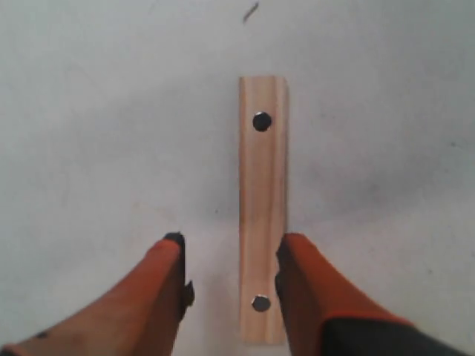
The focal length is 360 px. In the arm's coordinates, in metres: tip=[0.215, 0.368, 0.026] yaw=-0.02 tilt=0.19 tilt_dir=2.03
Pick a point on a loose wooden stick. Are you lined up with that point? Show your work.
Loose wooden stick: pixel (263, 193)
Where the gripper would land: (240, 225)
Error right in the picture ≈ 0.009 m
Error up in the picture ≈ 0.013 m
Picture right, in the arm's axes = (cos(yaw), sin(yaw)) = (cos(-0.02), sin(-0.02)) = (1.000, -0.020)
Picture up, in the arm's axes = (-sin(yaw), cos(yaw)) = (0.020, 1.000)
Move = error right * picture right + error up * picture up = 0.009 * (1.000, -0.020) + 0.013 * (0.020, 1.000) = (0.009, 0.013) m
Goal = tip + move = (0.215, 0.368) + (0.009, 0.013) = (0.224, 0.381) m
Distance to move = sqrt(0.009^2 + 0.013^2) = 0.016 m
Lined up (within 0.02 m)? 0.016 < 0.02, so yes
